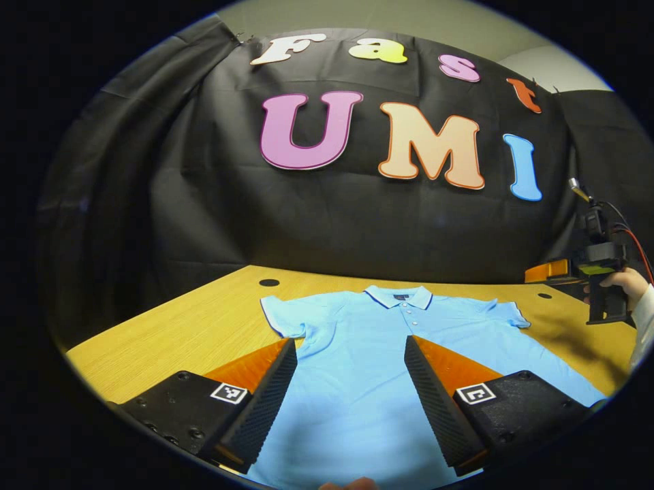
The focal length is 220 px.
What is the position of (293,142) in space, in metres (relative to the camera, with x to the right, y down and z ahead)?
(-0.111, -0.354, 0.595)

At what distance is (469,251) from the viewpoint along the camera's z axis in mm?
557

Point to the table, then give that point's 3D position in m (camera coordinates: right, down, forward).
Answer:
[191, 327], at (-0.237, 0.153, 0.294)

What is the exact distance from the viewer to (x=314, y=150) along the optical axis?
0.587 meters

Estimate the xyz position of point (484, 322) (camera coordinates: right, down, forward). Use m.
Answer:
(0.302, 0.173, 0.316)

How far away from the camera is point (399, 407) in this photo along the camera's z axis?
0.153 meters

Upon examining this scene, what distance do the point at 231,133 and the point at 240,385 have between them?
796mm

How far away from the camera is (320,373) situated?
21.9 cm

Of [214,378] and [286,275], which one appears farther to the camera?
[286,275]

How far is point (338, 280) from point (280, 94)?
2.410 feet

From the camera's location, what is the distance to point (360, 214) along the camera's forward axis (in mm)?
594

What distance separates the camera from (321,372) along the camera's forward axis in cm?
22.2

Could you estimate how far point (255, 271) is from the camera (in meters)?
0.631

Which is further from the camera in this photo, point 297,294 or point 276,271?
point 276,271

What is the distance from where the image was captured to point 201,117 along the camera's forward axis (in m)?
0.607

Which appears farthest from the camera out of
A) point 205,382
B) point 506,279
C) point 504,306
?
point 506,279

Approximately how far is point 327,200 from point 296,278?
0.858 feet

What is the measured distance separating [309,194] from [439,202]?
0.376 m
